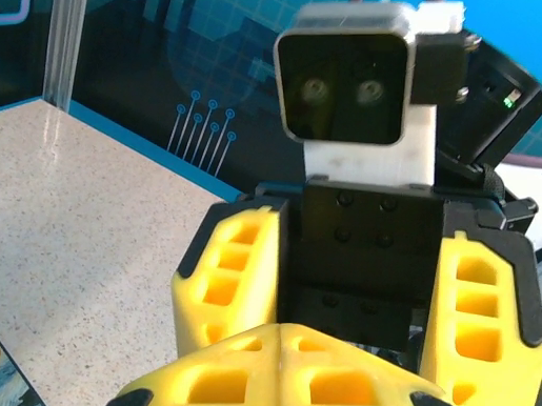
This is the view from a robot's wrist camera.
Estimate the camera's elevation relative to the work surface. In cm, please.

42.7

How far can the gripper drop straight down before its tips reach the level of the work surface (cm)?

35.5

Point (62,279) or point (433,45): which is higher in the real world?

point (433,45)

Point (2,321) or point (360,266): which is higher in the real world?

point (360,266)

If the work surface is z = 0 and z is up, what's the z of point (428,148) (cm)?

39.0

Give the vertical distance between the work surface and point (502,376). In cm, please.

37.2

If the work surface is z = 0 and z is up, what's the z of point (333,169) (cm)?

36.7

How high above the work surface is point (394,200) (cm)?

37.1

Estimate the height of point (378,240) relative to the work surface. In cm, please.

35.4

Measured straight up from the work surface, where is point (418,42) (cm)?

41.9

